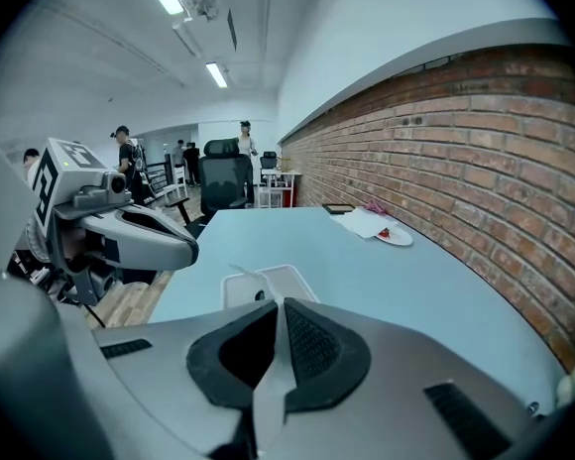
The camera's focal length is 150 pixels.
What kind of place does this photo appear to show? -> It shows an indoor workspace with people and office furniture in the background.
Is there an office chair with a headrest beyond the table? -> Yes, a dark office chair with a headrest stands beyond the table.
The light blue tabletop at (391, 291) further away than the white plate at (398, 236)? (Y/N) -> N
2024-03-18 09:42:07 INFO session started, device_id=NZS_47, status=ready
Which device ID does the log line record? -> NZS_47
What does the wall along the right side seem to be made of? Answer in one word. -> Brick
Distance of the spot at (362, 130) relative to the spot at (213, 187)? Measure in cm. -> 128.4 cm
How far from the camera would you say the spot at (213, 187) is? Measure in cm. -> 127.6 cm
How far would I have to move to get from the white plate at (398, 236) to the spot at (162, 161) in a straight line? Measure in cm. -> 595.2 cm
